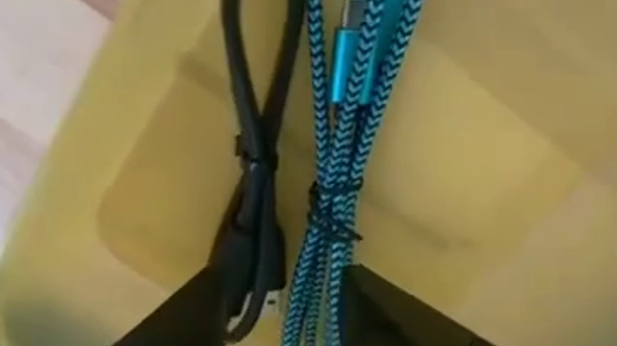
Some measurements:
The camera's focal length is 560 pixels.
remaining end effector advance to the yellow tray at x=496, y=142 = 4.0 centimeters.
finger alignment to the yellow tray at x=496, y=142 = 5.7 centimeters right, 1.9 centimeters up.
